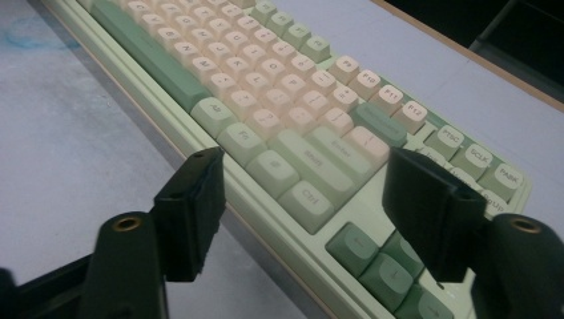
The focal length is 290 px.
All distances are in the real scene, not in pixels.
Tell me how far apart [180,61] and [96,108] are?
0.189 feet

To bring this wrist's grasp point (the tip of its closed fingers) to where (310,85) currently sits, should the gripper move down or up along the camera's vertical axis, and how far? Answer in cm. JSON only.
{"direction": "up", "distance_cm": 5.5}

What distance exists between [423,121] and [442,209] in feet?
0.437

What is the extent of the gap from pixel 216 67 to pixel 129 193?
9.0 cm

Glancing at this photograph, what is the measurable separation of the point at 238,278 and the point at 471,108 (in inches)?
11.17

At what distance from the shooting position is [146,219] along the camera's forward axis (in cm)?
6.8

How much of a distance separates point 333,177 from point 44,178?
0.141 m

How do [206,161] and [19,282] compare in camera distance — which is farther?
[19,282]

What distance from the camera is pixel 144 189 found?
0.489 feet

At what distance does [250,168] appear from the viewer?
145 mm

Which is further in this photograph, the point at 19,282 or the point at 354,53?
the point at 354,53

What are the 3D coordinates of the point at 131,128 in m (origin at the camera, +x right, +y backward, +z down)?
(-0.089, -0.171, -0.019)

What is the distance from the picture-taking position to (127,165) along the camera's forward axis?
15.5 centimetres

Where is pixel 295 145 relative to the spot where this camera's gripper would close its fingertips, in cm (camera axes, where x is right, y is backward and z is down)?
(-0.1, -4.0, -1.4)

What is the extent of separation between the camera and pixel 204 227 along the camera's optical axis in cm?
7.7

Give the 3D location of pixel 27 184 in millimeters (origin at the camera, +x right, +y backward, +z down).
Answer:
(-120, -136, 12)

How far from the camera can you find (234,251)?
0.140 m

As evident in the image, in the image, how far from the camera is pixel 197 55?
185mm

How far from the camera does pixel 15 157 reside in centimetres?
14.3

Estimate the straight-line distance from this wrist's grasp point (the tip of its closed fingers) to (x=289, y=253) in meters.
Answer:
0.040

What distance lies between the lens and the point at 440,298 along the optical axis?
0.125m

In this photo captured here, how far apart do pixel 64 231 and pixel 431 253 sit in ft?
0.477

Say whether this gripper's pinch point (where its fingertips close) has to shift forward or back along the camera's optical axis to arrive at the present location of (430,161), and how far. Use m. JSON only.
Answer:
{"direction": "back", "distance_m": 0.024}

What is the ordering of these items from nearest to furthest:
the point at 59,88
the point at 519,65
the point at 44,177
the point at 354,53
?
the point at 44,177 < the point at 59,88 < the point at 354,53 < the point at 519,65

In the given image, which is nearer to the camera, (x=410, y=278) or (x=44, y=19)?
(x=410, y=278)

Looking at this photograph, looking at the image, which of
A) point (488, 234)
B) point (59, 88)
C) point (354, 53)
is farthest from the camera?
point (354, 53)

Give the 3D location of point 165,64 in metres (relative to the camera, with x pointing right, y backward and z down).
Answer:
(-0.069, -0.172, -0.057)
